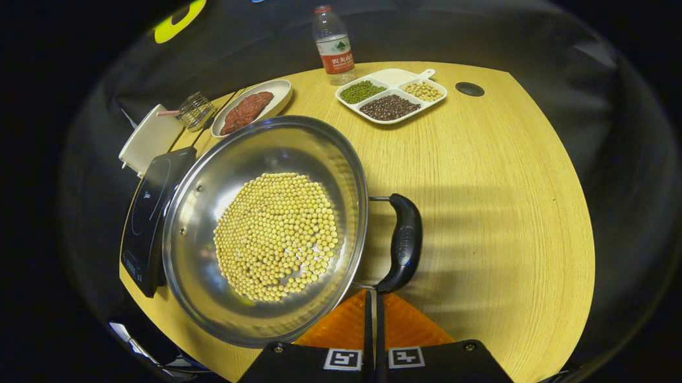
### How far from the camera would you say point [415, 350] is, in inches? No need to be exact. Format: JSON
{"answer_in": 2}

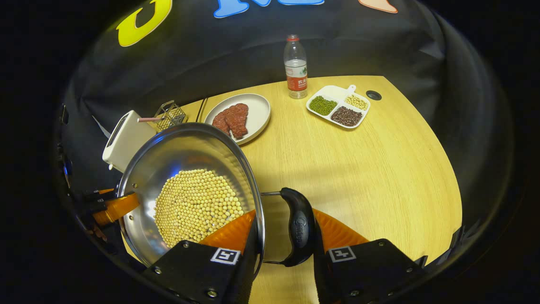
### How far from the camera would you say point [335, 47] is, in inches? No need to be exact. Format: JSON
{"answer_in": 14}

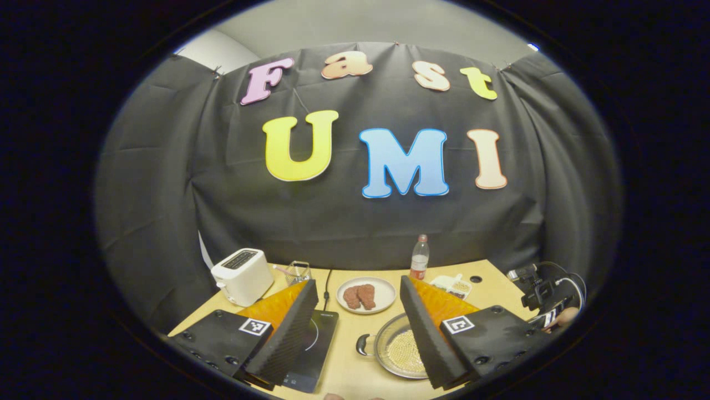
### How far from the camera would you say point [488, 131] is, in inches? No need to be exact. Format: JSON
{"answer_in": 24}

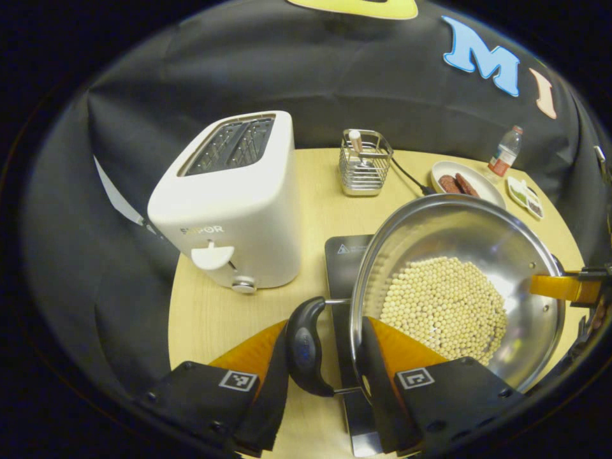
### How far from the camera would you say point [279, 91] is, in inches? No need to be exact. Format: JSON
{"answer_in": 13}

